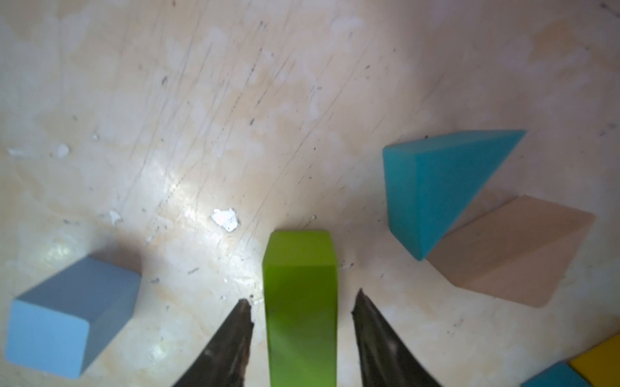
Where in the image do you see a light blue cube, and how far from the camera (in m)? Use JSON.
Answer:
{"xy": [62, 319], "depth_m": 0.085}

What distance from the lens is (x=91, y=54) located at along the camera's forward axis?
0.293 ft

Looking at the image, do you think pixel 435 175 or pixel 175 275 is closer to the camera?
pixel 435 175

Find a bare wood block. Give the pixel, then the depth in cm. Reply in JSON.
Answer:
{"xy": [513, 255], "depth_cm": 9.4}

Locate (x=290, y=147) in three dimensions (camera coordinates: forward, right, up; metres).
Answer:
(0.105, -0.010, 0.021)

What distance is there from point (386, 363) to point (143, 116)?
0.131 meters

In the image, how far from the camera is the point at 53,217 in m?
0.105

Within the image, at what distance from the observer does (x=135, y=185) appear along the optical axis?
10.4cm

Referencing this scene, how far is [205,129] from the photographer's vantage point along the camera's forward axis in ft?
0.328

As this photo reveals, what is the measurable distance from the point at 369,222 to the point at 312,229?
3.0 cm

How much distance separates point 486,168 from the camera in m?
0.083

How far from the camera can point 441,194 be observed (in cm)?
8.5

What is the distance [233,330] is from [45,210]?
11.5 centimetres

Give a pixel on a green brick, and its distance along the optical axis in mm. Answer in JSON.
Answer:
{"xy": [300, 302], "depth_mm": 89}

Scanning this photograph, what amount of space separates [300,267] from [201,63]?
9.3 centimetres

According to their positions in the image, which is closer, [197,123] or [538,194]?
[197,123]

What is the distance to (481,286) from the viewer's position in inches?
3.76

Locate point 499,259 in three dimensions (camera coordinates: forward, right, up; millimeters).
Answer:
(95, 79, -25)

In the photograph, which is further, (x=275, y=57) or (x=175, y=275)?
(x=175, y=275)

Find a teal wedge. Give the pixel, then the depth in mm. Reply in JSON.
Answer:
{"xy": [432, 187], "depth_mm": 84}

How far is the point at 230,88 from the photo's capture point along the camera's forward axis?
0.096 meters
